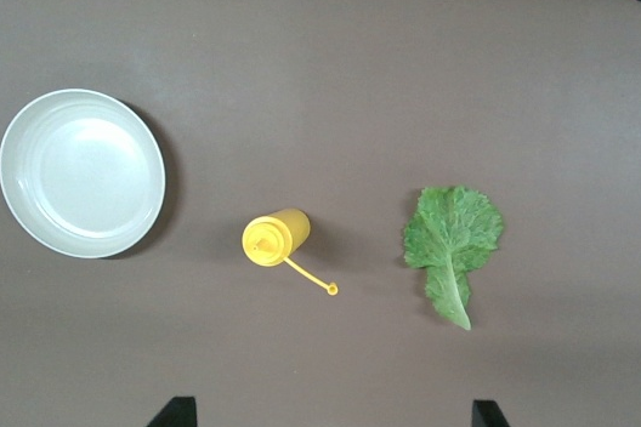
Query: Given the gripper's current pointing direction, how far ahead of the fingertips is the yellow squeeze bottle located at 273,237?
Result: 274 mm
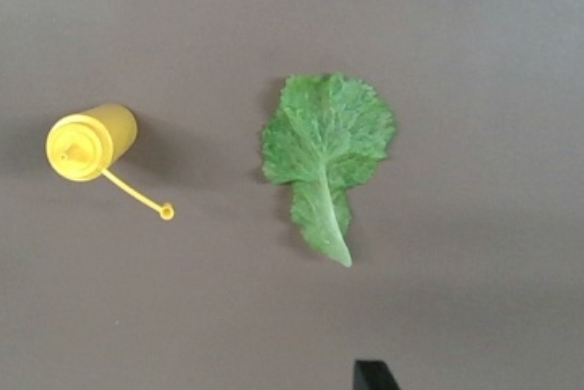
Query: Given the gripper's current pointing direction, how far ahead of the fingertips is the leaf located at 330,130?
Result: 403 mm
